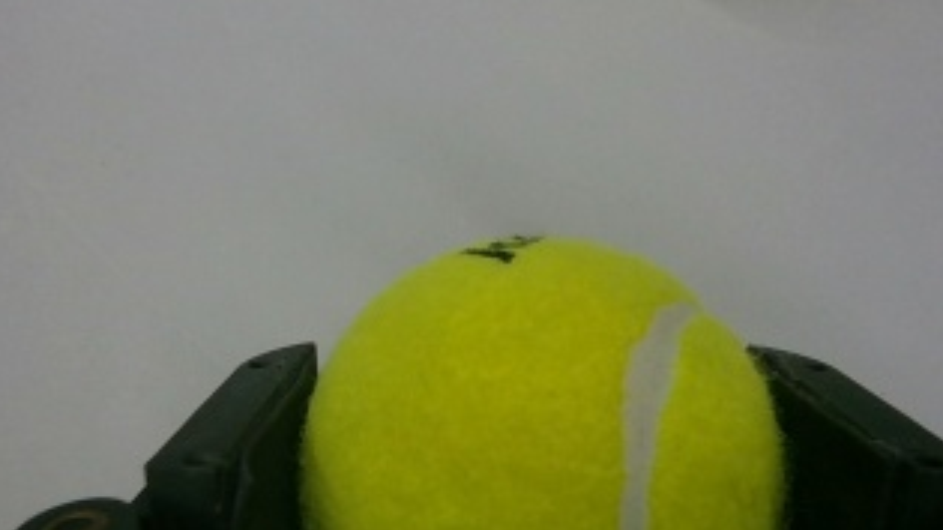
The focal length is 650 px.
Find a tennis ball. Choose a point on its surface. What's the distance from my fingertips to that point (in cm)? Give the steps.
Where the fingertips would meet: pixel (525, 399), depth ~ 11.2 cm
Tennis ball: pixel (540, 477), depth ~ 6.7 cm
Ahead = object depth - fingertip depth = 6.7 - 11.2 = -4.5 cm
Right of the fingertips ~ -0.2 cm
Down from the fingertips ~ 0.5 cm
Distance = sqrt(ahead**2 + right**2 + down**2) = sqrt((-4.5)**2 + (-0.2)**2 + 0.5**2) = 4.5 cm
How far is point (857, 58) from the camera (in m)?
0.17
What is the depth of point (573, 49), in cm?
17.0
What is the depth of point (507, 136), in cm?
16.2
